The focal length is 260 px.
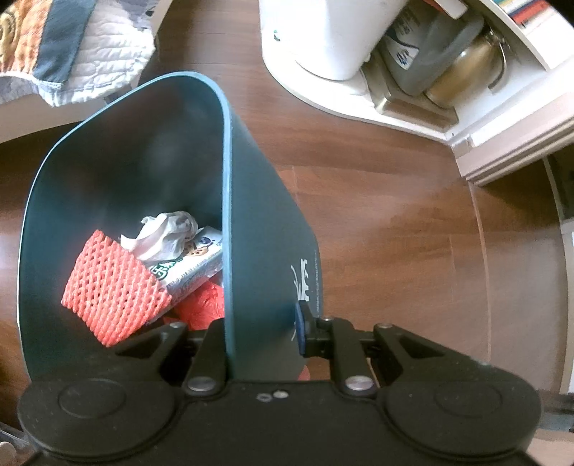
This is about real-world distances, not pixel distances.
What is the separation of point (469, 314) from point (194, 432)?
708mm

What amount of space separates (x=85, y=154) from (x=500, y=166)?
2.703ft

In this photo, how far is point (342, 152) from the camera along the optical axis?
1.679 feet

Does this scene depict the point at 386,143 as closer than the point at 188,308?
No

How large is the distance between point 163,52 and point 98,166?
507 mm

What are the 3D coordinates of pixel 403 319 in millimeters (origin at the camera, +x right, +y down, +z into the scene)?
(243, 148, 477)

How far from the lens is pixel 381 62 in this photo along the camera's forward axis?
0.50 m

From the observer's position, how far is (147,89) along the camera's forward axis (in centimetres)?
11.1

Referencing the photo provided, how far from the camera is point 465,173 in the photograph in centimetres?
59.7

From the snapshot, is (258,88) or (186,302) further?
(258,88)

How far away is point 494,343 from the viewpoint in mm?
548

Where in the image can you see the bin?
(258,229)

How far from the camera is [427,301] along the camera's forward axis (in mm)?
500

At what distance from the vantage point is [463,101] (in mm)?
498

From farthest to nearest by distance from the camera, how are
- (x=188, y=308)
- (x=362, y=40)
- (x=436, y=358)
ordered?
(x=362, y=40) > (x=188, y=308) > (x=436, y=358)

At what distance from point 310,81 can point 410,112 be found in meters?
0.26

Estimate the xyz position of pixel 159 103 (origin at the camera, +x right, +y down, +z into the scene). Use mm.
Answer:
(-69, -80, 122)

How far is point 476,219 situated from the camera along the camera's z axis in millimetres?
597
